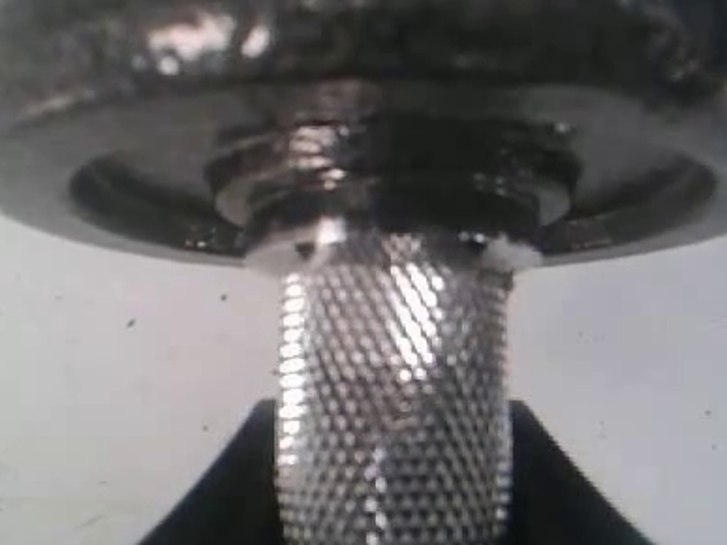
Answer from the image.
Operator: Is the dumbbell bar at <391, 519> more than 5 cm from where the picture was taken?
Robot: yep
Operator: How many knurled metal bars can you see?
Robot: One
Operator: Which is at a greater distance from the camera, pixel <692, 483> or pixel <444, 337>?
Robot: pixel <692, 483>
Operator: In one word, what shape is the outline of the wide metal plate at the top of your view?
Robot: Round
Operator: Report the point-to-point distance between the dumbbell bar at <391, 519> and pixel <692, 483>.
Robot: 11.9 cm
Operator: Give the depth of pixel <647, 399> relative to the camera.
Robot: 18.5 cm
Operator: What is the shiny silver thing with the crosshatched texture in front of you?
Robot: A knurled metal handle
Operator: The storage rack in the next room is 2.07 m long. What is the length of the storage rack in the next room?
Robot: The storage rack is 2.07 m long.
